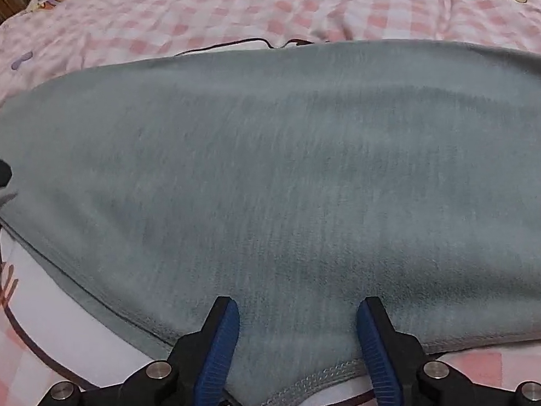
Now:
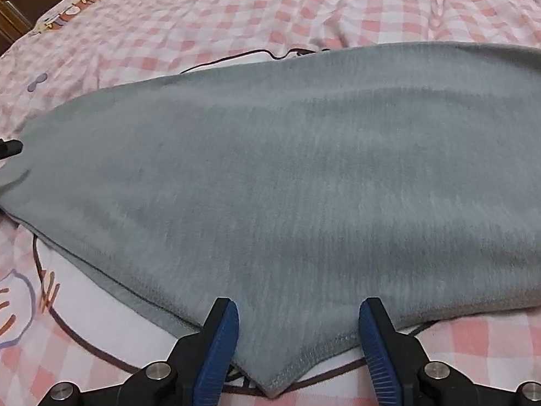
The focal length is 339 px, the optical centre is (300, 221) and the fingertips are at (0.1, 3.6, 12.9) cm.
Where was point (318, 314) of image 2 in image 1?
[315, 341]
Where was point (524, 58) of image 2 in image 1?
[538, 67]
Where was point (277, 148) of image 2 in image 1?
[273, 142]
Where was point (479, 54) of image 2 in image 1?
[493, 58]
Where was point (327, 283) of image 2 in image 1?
[326, 306]
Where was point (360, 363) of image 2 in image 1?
[358, 401]
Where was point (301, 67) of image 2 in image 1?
[301, 57]
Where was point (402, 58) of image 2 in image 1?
[411, 55]
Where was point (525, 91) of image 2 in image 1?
[540, 101]
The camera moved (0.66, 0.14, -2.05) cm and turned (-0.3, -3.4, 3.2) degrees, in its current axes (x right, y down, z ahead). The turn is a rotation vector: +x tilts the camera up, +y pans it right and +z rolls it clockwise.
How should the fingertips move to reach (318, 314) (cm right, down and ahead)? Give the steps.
Same point in image 1: (315, 341)
Lens distortion: small
Without the rotation = (315, 341) rotated by (0.3, 3.4, -3.2) degrees = (342, 338)
Disparity in x = 342 - 318 = 24 px
Pixels from centre = 342 - 300 = 42 px
Depth = (focal length × move right - pixels from centre × move ahead) / disparity = (339 × 0.66 - 42 × (-2.05)) / 24 = (223.74 - (-86.1)) / 24 = 309.84 / 24 = 12.9 cm
Right of the camera ≈ 0.7 cm
Down from the camera ≈ 3.7 cm
From the fingertips = (right, down, depth) - fingertips = (0.7, 3.7, 12.9) - (0.1, 3.6, 12.9) = (0.6, 0.1, 0.0) cm
Between the fingers? yes
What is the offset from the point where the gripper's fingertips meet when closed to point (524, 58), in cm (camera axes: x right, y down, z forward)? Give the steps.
Same point in image 1: (538, 67)
Lens distortion: too large to triangulate
Depth ≈ 17.7 cm
Right of the camera ≈ 15.6 cm
Down from the camera ≈ -11.3 cm
From the fingertips = (right, down, depth) - fingertips = (15.6, -11.3, 17.7) - (0.1, 3.6, 12.9) = (15.5, -14.9, 4.8) cm
Between the fingers? no
